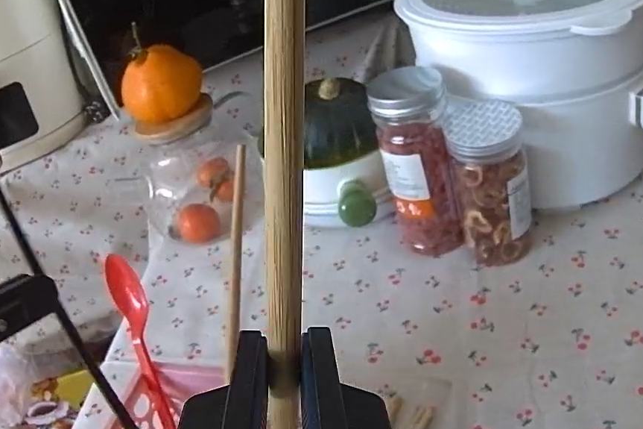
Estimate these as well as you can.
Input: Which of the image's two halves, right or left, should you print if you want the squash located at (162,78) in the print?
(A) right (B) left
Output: (B) left
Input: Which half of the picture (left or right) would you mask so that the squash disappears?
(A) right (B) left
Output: (B) left
